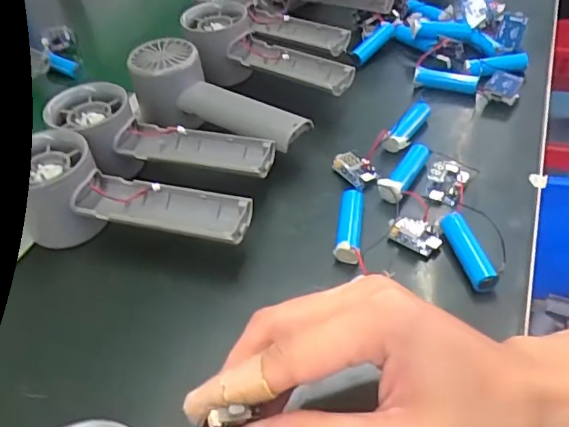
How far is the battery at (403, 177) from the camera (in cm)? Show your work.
Edges: (429, 149), (381, 198)
Real size ≈ 4.6 cm
Size in pixels = sqrt((429 - 381)^2 + (198 - 149)^2) = 69 px
Focal length ≈ 530 px
Distance = focal length * real size / size in pixels = 530 * 4.6 / 69 = 35.3 cm
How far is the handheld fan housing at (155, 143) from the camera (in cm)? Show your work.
Edges: (49, 100), (263, 178)
Real size ≈ 15.5 cm
Size in pixels = sqrt((263 - 49)^2 + (178 - 100)^2) = 228 px
Distance = focal length * real size / size in pixels = 530 * 15.5 / 228 = 36.0 cm
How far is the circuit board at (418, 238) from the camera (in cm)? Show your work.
Edges: (390, 221), (440, 246)
Real size ≈ 3.4 cm
Size in pixels = sqrt((440 - 390)^2 + (246 - 221)^2) = 56 px
Distance = focal length * real size / size in pixels = 530 * 3.4 / 56 = 32.2 cm
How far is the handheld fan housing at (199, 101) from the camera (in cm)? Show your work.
Edges: (130, 52), (286, 152)
Real size ≈ 13.9 cm
Size in pixels = sqrt((286 - 130)^2 + (152 - 52)^2) = 185 px
Distance = focal length * real size / size in pixels = 530 * 13.9 / 185 = 39.8 cm
